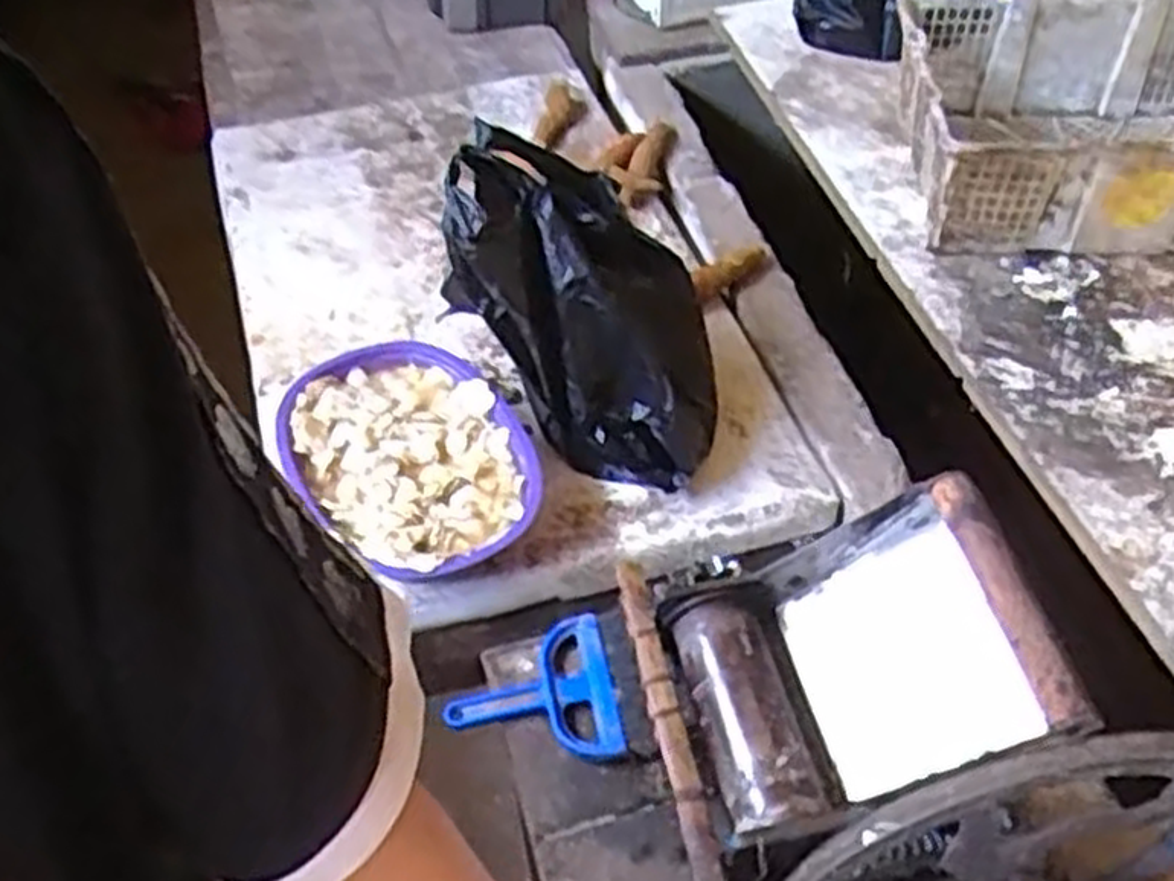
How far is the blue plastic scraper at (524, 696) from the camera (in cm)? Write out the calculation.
Endpoints: (440, 714), (621, 715)
True size ≈ 15.1 cm
Size in pixels = sqrt((621 - 440)^2 + (715 - 714)^2) = 181 px
Focal length ≈ 1120 px
Depth = focal length * true size / size in pixels = 1120 * 15.1 / 181 = 93.4 cm
